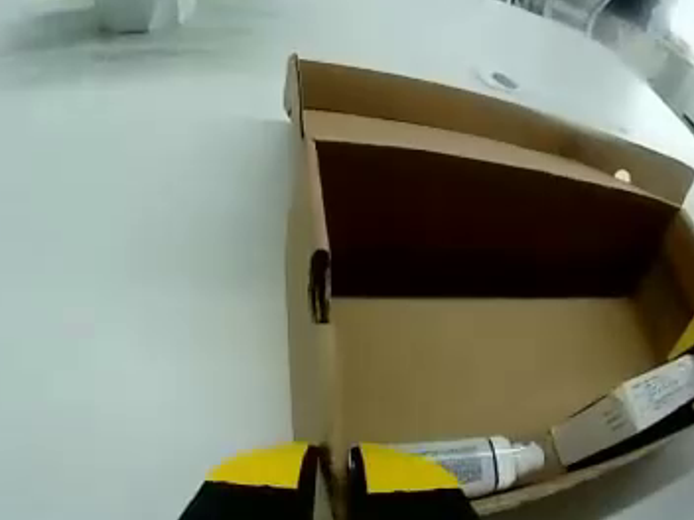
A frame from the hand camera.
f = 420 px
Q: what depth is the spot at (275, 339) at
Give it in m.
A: 0.216 meters
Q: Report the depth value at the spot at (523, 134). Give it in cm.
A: 35.7 centimeters
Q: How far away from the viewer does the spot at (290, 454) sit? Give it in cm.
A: 9.9 centimeters
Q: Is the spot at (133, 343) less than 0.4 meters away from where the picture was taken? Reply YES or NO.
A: YES
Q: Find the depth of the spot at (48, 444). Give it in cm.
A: 15.0 centimeters
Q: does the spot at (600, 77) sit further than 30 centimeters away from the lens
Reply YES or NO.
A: YES
